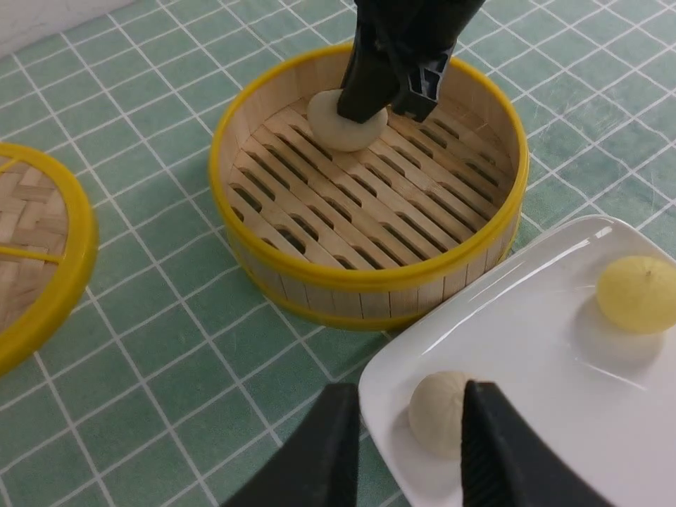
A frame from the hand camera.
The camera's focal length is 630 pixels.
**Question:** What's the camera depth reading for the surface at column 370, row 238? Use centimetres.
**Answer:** 43.9

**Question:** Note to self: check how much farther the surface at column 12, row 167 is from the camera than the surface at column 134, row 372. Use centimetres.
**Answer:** 8.9

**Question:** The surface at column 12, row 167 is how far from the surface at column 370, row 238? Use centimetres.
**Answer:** 28.5

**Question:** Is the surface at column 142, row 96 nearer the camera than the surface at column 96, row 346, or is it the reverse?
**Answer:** surface at column 96, row 346

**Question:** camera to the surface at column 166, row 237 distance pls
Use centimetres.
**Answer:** 48.6

